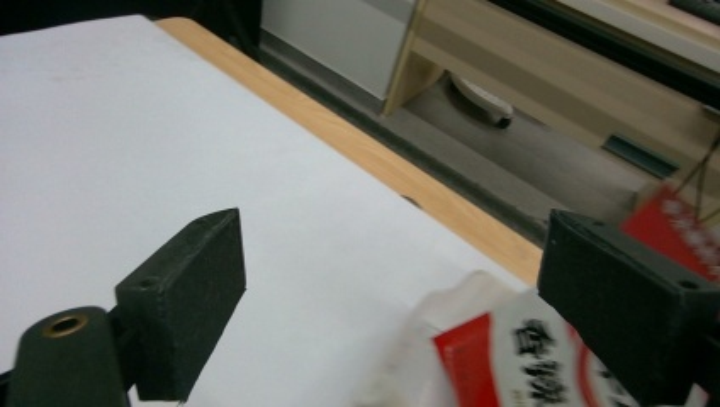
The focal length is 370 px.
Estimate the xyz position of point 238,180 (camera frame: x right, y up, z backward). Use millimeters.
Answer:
(-134, 27, -411)

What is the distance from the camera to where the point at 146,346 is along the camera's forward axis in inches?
2.58

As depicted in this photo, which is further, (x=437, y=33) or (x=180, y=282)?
(x=437, y=33)

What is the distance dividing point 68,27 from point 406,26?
114.2 cm

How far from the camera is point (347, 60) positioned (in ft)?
5.345

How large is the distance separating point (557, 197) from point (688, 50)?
709 mm

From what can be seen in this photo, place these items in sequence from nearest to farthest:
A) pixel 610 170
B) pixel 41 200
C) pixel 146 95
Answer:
pixel 41 200, pixel 146 95, pixel 610 170

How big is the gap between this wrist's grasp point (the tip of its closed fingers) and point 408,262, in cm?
28.6

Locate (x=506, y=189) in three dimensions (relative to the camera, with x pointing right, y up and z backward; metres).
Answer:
(0.616, 0.064, -1.526)

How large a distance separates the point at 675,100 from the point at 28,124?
4.724 ft

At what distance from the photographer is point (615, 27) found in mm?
1039

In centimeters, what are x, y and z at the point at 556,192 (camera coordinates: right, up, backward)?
(85.8, 5.2, -159.1)

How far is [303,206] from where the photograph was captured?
40.7cm

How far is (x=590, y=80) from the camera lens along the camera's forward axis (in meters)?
1.151

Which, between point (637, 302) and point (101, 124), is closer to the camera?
point (637, 302)

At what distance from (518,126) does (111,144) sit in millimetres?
1883

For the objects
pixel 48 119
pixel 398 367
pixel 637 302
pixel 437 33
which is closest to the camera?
pixel 637 302

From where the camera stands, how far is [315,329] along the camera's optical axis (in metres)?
0.317

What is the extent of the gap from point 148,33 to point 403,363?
0.600m

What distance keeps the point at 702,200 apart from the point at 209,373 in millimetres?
1460

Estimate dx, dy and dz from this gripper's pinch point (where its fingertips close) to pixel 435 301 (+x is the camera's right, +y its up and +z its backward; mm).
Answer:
(56, -74, -199)

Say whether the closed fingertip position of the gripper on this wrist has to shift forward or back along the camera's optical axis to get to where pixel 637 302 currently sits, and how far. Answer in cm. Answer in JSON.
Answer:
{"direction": "back", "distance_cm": 4.5}

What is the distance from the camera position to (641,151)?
1.166 metres

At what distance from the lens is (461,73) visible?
1.393 m

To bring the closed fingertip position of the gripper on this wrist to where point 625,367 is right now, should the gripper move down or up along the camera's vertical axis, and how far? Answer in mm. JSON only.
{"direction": "down", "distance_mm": 23}

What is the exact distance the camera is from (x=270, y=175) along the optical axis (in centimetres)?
42.7

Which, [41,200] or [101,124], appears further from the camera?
[101,124]
